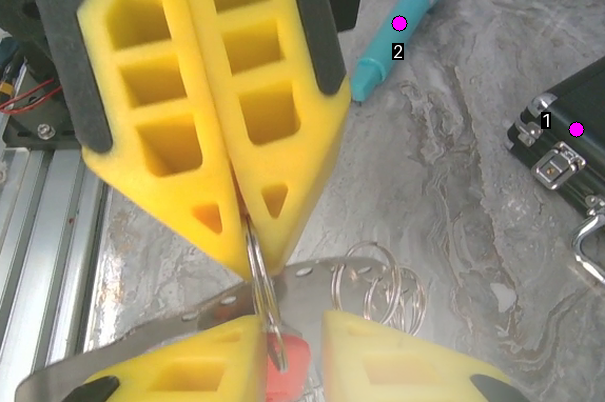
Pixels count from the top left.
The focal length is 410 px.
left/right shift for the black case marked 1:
Right 221 mm
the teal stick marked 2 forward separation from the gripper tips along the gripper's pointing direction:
386 mm
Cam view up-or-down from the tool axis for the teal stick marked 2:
Up
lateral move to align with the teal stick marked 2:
Right 114 mm
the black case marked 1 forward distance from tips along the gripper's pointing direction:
232 mm
